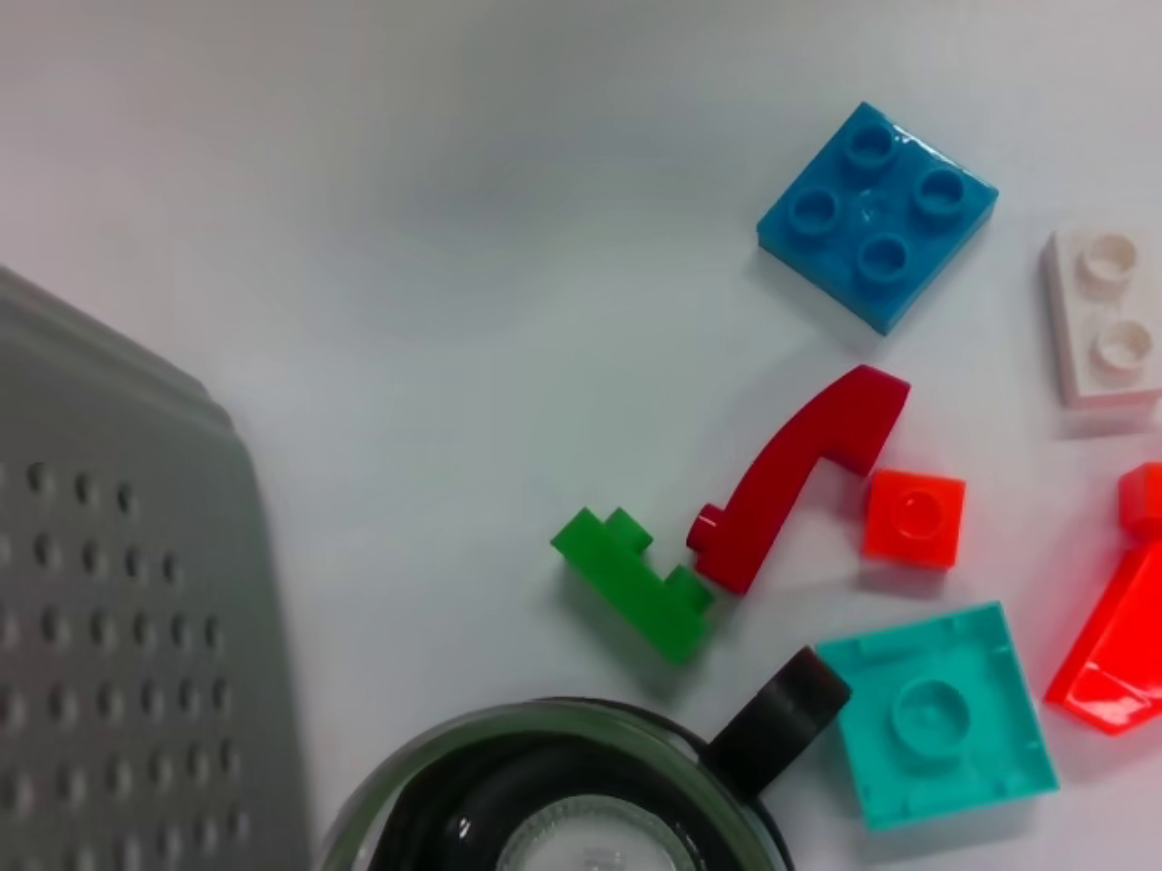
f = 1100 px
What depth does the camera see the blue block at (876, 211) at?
About 207 mm.
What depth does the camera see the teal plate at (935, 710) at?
About 188 mm.
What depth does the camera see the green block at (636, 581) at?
About 198 mm.
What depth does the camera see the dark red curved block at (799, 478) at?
About 199 mm.
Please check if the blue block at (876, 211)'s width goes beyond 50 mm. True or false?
False.
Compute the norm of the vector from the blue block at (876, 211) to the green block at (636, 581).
About 82 mm.
